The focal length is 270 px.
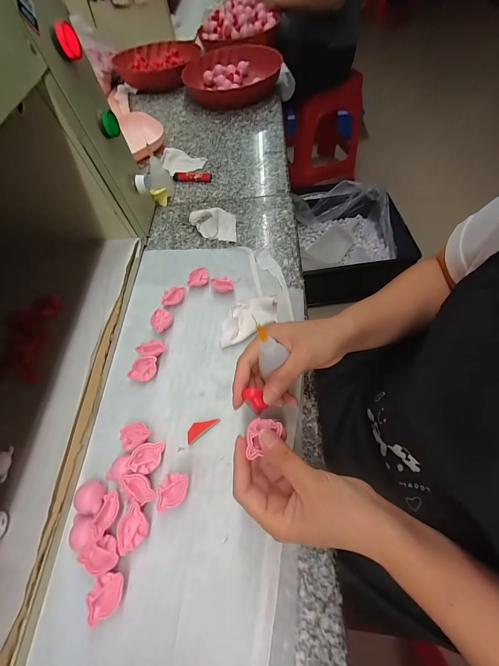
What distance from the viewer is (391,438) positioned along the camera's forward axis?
26.7cm

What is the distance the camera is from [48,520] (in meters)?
0.247

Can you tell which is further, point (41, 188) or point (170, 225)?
point (170, 225)

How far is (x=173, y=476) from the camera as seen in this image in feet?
0.856

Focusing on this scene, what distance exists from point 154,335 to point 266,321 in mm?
146

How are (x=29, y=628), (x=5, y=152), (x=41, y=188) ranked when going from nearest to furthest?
(x=29, y=628) < (x=5, y=152) < (x=41, y=188)

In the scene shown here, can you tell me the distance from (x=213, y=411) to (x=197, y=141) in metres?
0.606

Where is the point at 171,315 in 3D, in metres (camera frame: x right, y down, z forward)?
(-0.104, -0.023, 0.355)

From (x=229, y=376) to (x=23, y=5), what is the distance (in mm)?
392

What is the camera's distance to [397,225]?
46.19 inches

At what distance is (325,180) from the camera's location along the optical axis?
5.127ft

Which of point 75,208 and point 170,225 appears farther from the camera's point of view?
point 170,225

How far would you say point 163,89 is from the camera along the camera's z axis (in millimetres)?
746

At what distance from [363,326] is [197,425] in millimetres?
201

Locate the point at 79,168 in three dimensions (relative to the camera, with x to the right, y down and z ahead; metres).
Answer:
(-0.210, -0.203, 0.329)

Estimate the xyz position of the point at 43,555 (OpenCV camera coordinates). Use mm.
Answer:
(-184, 198, 238)

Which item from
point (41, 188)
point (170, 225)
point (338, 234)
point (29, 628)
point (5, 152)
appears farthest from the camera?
point (338, 234)

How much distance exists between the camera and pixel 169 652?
0.681ft

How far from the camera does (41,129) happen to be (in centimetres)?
29.1

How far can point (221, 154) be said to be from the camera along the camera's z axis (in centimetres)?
56.4

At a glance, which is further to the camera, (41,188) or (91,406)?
(41,188)

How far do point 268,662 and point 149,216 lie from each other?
0.555 metres

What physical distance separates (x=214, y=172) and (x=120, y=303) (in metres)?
0.343
